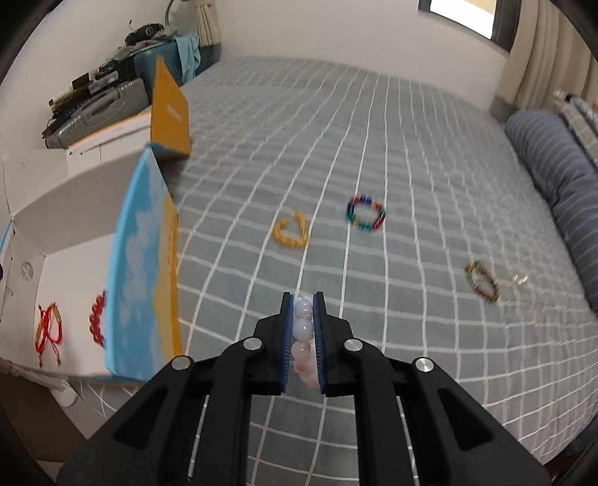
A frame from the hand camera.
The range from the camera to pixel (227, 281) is 24.0 centimetres.
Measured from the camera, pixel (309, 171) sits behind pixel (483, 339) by 16.7 centimetres.
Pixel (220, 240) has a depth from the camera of 27.2 centimetres.
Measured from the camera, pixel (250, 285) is 24.0 centimetres away.
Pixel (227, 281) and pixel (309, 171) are 23.2 centimetres apart.
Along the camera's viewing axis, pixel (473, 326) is 22.0 centimetres out.
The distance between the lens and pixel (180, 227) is 28.0 centimetres.
